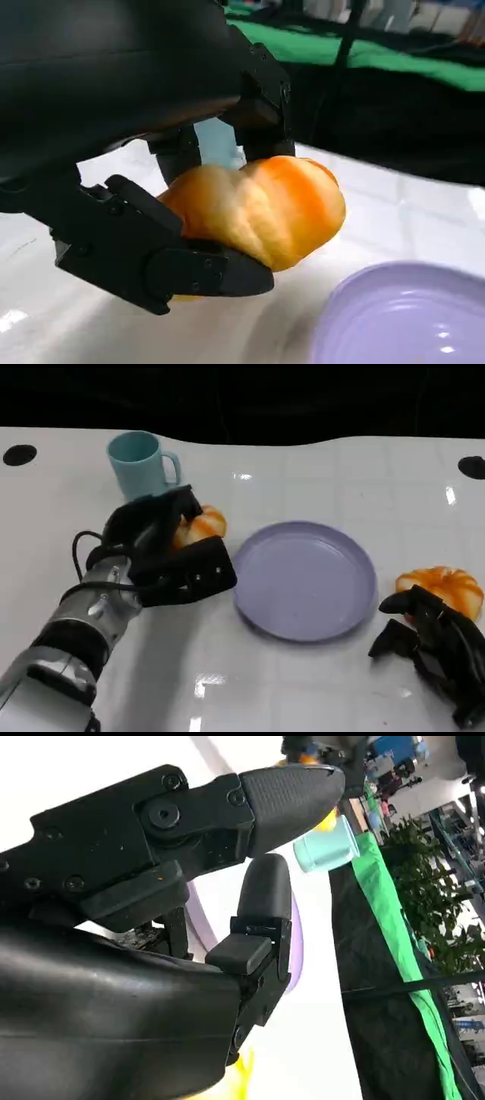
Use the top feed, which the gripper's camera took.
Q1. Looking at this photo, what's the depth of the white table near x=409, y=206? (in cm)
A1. 33.2 centimetres

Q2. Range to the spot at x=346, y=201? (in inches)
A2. 12.6 inches

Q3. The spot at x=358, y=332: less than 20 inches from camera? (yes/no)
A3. Yes

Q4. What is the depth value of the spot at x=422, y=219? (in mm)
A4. 310 millimetres

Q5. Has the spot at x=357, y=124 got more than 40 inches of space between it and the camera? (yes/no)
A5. No

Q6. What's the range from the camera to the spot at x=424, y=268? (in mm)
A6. 203 millimetres

